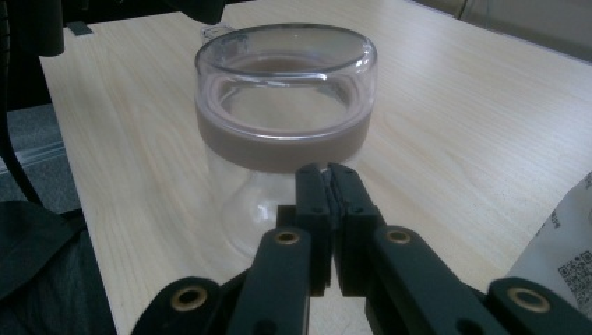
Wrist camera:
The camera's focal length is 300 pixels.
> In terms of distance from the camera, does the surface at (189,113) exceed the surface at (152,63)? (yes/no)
No.
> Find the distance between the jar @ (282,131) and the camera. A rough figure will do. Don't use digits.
One hundred thirteen millimetres.
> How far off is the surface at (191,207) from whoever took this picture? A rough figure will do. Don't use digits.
Two hundred three millimetres.
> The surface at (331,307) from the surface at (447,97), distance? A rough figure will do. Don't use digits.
Two hundred sixty-four millimetres.
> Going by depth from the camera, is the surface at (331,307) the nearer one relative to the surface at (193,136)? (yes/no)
Yes.
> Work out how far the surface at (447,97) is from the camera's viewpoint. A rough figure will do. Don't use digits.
Three hundred twenty-three millimetres.
